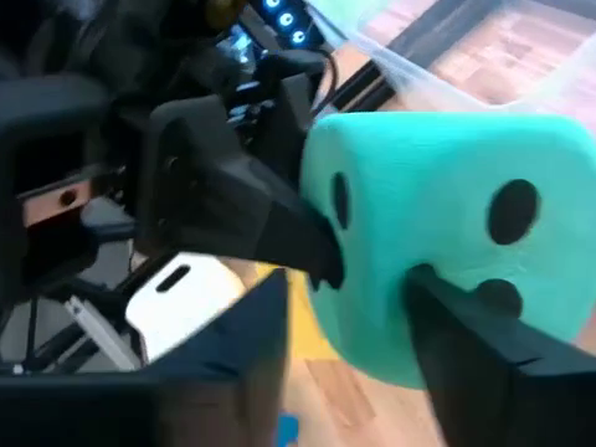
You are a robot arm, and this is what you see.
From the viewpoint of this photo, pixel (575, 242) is 11.0 centimeters away.
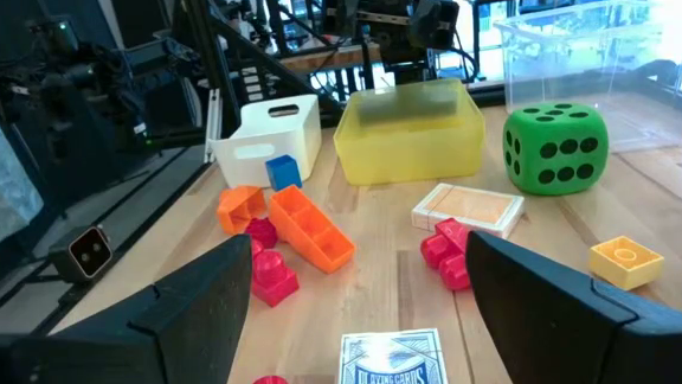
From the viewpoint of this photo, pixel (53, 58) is 66.2 centimeters away.
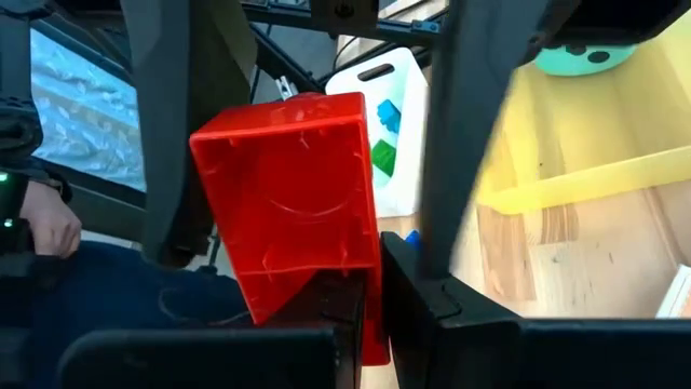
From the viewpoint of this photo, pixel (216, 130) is 6.4 centimeters away.
